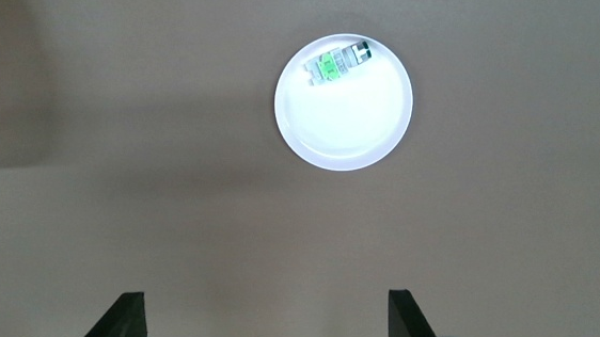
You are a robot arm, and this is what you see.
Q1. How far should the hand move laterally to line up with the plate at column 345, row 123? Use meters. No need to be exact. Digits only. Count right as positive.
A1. +0.09

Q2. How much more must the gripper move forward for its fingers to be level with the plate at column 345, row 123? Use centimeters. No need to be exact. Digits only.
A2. 42

